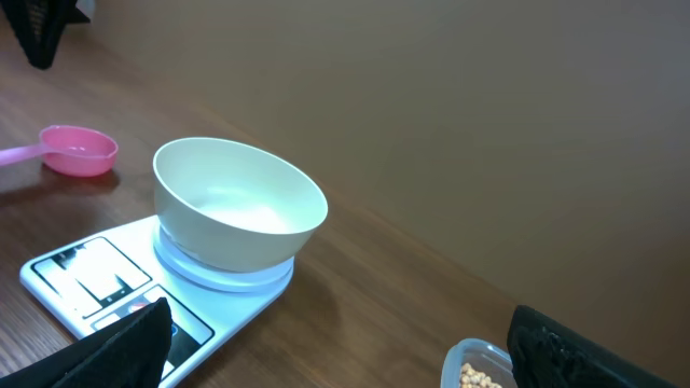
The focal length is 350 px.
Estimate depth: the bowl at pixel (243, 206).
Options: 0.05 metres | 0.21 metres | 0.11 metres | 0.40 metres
0.40 metres
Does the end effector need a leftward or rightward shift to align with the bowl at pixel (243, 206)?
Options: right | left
left
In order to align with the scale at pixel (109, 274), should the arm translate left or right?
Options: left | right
left
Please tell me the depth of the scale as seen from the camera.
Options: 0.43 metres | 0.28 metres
0.28 metres
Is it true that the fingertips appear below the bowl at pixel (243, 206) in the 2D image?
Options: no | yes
yes
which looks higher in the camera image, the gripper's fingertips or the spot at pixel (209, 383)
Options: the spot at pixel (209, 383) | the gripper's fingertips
the gripper's fingertips
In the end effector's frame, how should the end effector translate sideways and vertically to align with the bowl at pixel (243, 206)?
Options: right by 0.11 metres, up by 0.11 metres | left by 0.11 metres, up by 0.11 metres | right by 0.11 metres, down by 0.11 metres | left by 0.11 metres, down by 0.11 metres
left by 0.11 metres, down by 0.11 metres
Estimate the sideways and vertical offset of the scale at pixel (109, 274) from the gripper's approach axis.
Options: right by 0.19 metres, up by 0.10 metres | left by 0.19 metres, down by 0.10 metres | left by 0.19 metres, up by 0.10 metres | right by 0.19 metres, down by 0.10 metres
left by 0.19 metres, down by 0.10 metres
